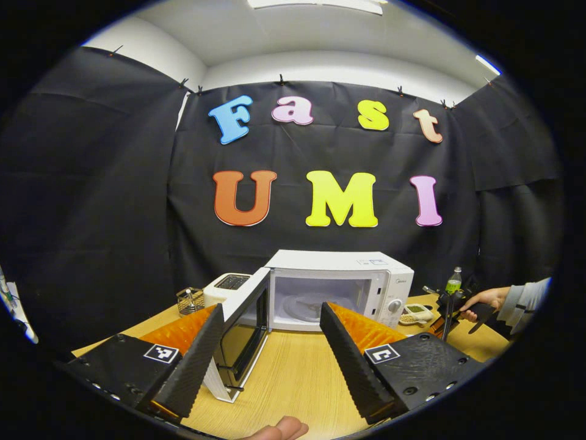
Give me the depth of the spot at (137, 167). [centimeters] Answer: 63.2
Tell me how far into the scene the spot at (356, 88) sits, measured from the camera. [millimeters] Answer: 833
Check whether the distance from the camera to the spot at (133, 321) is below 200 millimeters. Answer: No.
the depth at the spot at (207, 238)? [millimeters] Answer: 831
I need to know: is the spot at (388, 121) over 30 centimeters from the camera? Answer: Yes.
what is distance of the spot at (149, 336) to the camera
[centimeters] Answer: 6.8
